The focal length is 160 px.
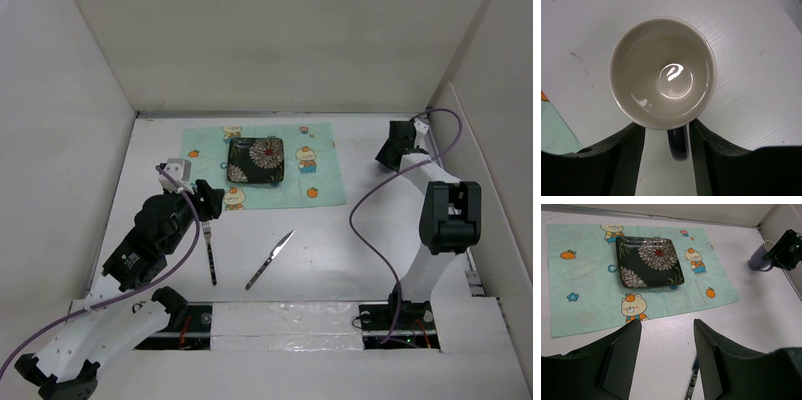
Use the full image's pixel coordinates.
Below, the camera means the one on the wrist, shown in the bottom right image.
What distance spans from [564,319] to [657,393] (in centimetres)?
27.9

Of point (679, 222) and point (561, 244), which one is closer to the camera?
point (561, 244)

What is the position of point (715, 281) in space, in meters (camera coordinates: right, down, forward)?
(0.155, -0.082, 0.573)

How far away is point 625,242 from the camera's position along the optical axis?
0.498 meters

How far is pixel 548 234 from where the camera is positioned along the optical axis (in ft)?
1.509

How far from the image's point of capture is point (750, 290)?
60.9cm

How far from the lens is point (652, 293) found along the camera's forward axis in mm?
475

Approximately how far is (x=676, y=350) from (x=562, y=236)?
468 mm

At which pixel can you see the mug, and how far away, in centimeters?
(759,257), 60.9 centimeters

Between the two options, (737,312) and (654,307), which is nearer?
(654,307)

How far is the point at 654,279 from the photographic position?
488 millimetres

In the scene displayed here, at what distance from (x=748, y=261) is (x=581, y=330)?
672 millimetres

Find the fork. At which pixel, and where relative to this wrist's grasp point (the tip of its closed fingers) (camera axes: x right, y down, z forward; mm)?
(692, 386), offset (54, 186, 242)

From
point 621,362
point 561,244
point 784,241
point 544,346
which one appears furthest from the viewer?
point 784,241

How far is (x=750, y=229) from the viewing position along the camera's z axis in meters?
0.808

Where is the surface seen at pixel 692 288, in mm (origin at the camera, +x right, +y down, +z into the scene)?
(65, -53, 527)

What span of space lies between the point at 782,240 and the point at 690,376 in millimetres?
499

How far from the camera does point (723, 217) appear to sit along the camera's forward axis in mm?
756

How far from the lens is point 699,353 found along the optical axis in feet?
0.385
